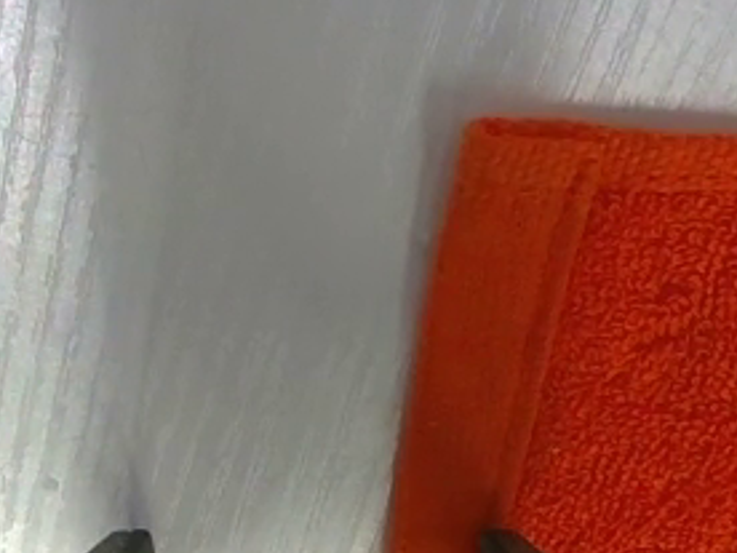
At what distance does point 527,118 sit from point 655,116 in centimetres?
1.3

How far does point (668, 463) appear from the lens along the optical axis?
5.40 inches

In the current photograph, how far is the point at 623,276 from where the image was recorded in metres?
0.13

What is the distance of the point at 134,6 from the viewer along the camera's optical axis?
0.11 meters

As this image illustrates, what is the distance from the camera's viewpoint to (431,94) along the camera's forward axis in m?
0.12

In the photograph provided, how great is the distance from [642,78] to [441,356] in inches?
1.45

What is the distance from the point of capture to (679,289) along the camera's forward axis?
12.8cm

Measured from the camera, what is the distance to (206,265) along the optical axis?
125 mm

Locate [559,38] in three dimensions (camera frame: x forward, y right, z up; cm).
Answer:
(11.4, 1.8, 2.2)

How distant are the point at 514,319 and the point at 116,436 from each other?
1.94 inches

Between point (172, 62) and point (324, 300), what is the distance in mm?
31

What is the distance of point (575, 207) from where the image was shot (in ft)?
0.40

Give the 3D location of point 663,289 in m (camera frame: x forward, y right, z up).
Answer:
(0.128, 0.032, -0.002)

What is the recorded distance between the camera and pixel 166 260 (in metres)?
0.12

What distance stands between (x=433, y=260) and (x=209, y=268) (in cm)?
2.4

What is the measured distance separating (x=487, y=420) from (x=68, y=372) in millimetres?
49

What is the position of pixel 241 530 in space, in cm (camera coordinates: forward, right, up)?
(14.6, -1.6, -3.3)

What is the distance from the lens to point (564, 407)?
13.4 cm
